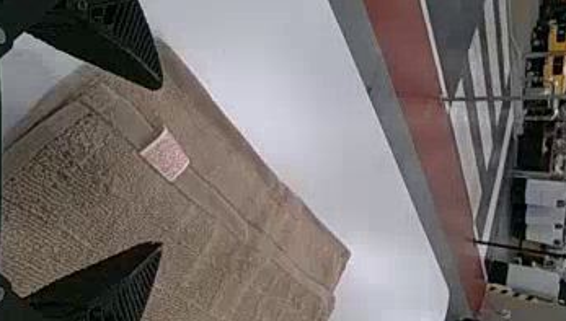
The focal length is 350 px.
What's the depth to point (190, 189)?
The depth is 24 centimetres.

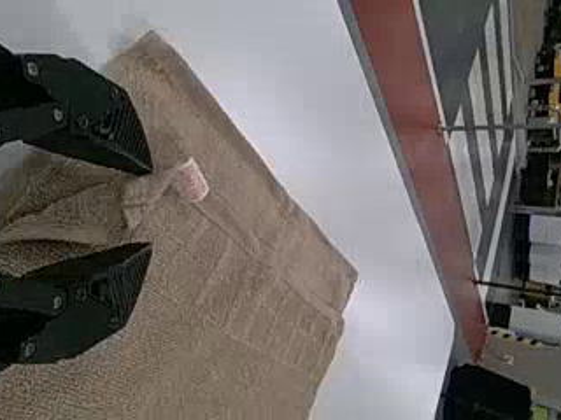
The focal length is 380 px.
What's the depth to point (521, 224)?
The depth is 774 centimetres.

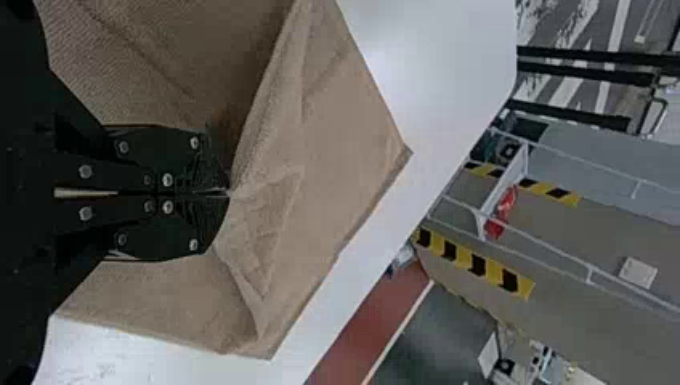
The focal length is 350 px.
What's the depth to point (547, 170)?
The depth is 221 centimetres.

